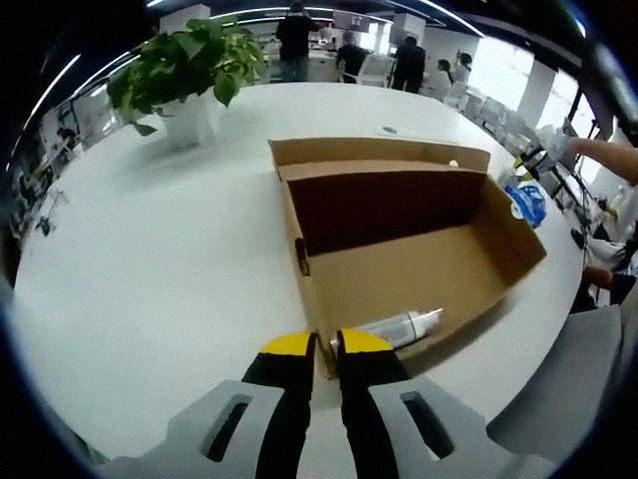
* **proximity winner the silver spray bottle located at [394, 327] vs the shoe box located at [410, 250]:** silver spray bottle
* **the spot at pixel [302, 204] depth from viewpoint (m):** 0.197
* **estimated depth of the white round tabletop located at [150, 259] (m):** 0.207
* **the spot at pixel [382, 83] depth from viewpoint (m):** 2.111
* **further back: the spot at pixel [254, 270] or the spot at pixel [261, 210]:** spot at pixel [261, 210]
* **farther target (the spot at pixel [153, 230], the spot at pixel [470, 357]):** spot at pixel [153, 230]
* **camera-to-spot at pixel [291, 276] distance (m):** 0.218
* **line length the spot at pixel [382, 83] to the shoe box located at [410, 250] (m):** 2.799
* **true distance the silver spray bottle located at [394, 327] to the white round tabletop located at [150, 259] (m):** 0.301
